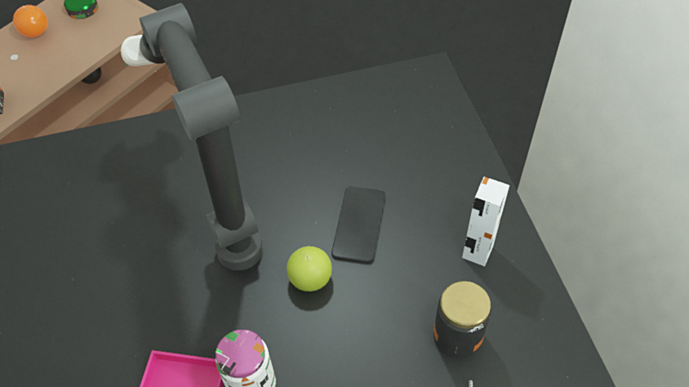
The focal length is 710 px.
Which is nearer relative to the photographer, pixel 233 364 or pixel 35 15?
pixel 233 364

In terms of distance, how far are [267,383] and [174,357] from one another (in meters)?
0.17

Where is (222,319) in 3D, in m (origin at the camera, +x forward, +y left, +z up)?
(1.214, 0.207, -0.214)

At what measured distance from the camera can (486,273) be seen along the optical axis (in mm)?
1251

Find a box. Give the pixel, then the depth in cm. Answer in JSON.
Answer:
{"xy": [484, 220], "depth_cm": 115.7}

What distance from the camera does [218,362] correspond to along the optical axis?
1.03 meters

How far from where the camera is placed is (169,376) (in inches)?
45.41

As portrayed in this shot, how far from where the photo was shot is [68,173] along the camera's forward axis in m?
1.41

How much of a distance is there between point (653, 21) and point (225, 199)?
837 millimetres

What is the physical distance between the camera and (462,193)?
4.444 ft

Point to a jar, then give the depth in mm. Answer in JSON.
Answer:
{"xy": [461, 319], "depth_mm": 1068}

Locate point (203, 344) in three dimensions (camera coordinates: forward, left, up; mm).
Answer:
(1188, 234, -251)

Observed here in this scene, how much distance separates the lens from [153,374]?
115.7 cm

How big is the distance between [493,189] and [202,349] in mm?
542

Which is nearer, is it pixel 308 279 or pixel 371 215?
pixel 308 279

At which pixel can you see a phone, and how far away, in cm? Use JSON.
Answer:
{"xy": [358, 224], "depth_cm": 130.9}

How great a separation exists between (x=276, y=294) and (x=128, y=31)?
1018 millimetres

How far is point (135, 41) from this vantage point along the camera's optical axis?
1221 mm

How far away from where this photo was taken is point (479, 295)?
1090 mm

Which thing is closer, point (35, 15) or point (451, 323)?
point (451, 323)
